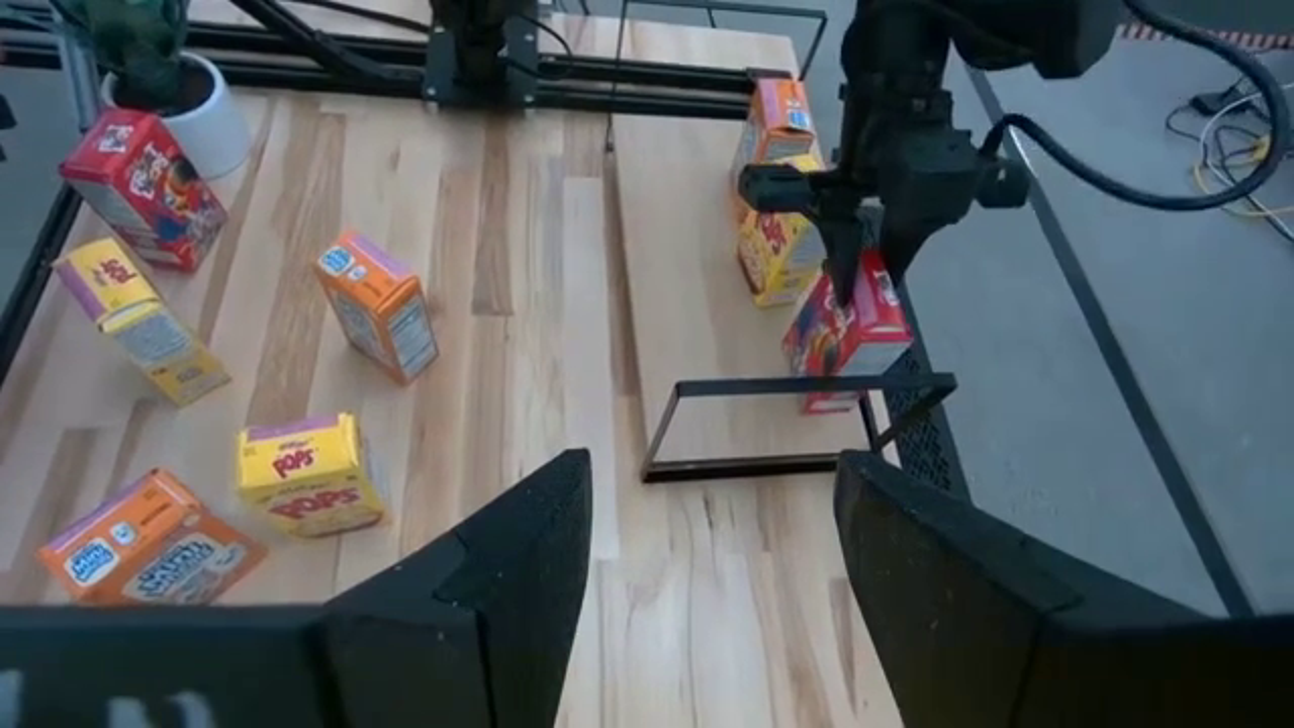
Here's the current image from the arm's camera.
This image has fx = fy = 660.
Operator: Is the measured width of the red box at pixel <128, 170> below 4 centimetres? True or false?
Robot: false
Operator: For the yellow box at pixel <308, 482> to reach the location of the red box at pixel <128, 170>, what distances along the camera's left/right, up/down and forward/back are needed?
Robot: 18.6 centimetres left, 22.7 centimetres up, 8.4 centimetres forward
